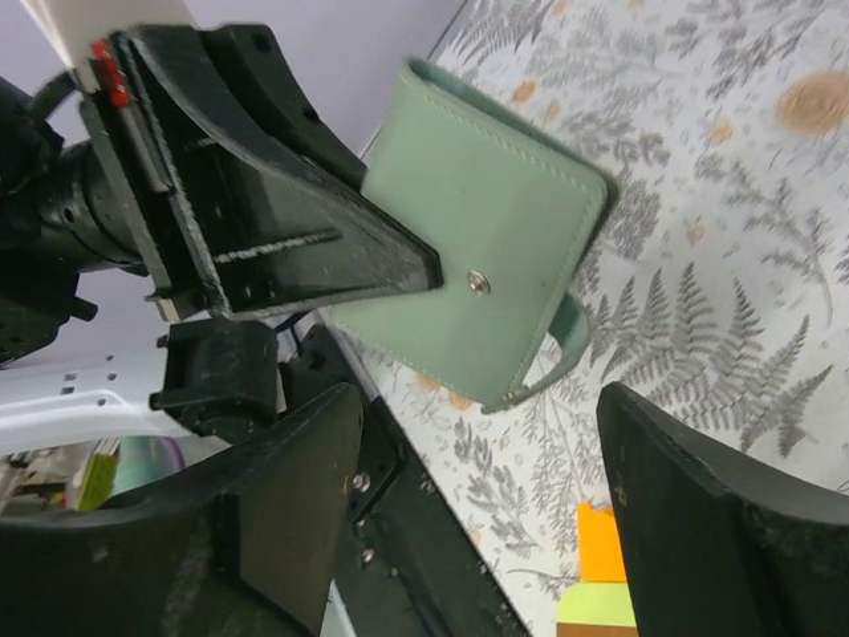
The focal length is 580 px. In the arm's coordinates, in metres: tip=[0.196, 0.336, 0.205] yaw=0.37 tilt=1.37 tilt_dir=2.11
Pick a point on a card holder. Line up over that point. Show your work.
Card holder: at (478, 182)
Where the gripper would land: (733, 487)
Error right in the picture ≈ 0.003 m
Error up in the picture ≈ 0.064 m
Picture right, in the arm's axes = (cos(yaw), sin(yaw)) = (cos(0.37), sin(0.37)) = (0.932, 0.362)
Picture up, in the arm's axes = (-sin(yaw), cos(yaw)) = (-0.362, 0.932)
Move = error right * picture right + error up * picture up = 0.003 * (0.932, 0.362) + 0.064 * (-0.362, 0.932) = (-0.020, 0.061) m
Goal = tip + move = (0.196, 0.336) + (-0.020, 0.061) = (0.176, 0.397) m
Length of the move = sqrt((-0.020)^2 + 0.061^2) = 0.064 m
Lined up to begin with (within 0.02 m)? 0.064 >= 0.02, so no
